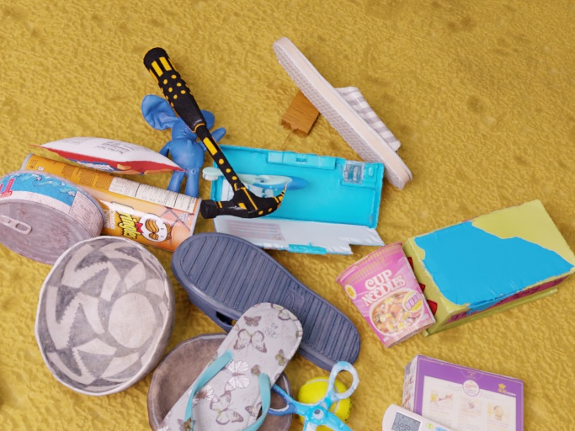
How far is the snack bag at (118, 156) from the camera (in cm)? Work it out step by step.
Opposite edges: (37, 145), (180, 171)
Real size across the view ≈ 17.8 cm
Size in pixels = √((180 - 37)² + (171 - 145)²) = 145 px
Focal length ≈ 770 px
Depth = focal length · real size / size in pixels = 770 · 17.8 / 145 = 94.5 cm
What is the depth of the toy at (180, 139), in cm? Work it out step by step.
Opposite edges: (141, 106), (225, 131)
Real size across the view ≈ 11.8 cm
Size in pixels = √((225 - 141)² + (131 - 106)²) = 88 px
Depth = focal length · real size / size in pixels = 770 · 11.8 / 88 = 103.2 cm
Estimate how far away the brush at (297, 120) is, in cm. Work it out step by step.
Opposite edges: (310, 101), (281, 148)
Real size across the view ≈ 7.9 cm
Size in pixels = √((310 - 281)² + (148 - 101)²) = 55 px
Depth = focal length · real size / size in pixels = 770 · 7.9 / 55 = 110.6 cm
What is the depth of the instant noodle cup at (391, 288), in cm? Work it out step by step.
Opposite edges: (365, 256), (407, 338)
Real size across the view ≈ 11.7 cm
Size in pixels = √((407 - 365)² + (338 - 256)²) = 92 px
Depth = focal length · real size / size in pixels = 770 · 11.7 / 92 = 97.9 cm
